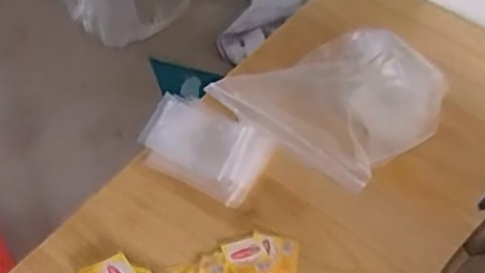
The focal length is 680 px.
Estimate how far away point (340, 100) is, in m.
0.634
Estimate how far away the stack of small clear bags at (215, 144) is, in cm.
67.3
